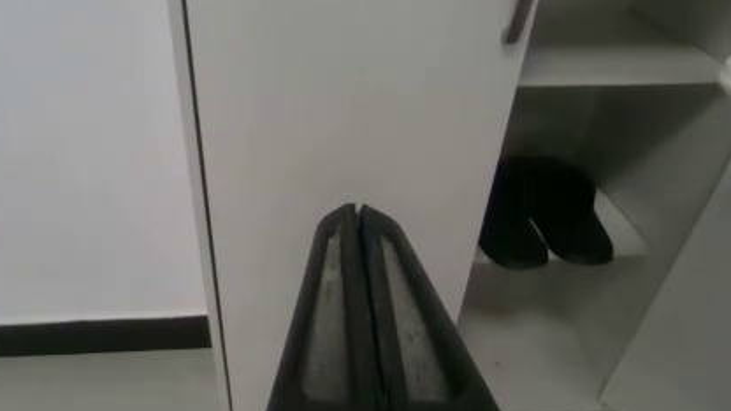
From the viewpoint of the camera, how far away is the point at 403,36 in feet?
1.402

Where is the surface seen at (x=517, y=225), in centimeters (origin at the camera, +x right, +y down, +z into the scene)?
(18.1, 2.6, 71.2)

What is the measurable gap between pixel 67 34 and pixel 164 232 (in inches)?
12.01

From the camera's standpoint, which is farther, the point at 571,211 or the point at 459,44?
the point at 571,211

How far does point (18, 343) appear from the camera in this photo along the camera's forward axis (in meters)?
0.896

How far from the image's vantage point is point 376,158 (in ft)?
1.579

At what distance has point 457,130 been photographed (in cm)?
48.3

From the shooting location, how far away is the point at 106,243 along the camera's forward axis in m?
0.832

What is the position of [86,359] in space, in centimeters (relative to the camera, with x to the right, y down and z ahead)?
(-47.6, 26.2, 92.2)

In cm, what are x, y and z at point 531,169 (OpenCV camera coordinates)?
(22.0, -4.7, 79.7)

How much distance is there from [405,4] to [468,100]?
0.096m

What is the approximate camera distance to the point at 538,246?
2.251ft

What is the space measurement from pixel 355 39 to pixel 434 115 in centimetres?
9.2

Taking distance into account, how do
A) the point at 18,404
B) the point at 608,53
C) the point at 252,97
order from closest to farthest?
1. the point at 252,97
2. the point at 608,53
3. the point at 18,404

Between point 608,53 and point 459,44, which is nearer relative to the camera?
point 459,44

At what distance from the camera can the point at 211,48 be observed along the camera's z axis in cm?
39.8

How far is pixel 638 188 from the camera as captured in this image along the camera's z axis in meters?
0.748

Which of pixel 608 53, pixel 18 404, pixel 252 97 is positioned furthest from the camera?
pixel 18 404

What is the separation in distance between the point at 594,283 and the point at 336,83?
570 millimetres

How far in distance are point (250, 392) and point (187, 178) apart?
1.070 feet

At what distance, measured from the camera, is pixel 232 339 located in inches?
22.23

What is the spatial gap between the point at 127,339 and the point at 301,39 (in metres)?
0.719

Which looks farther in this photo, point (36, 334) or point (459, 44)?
point (36, 334)
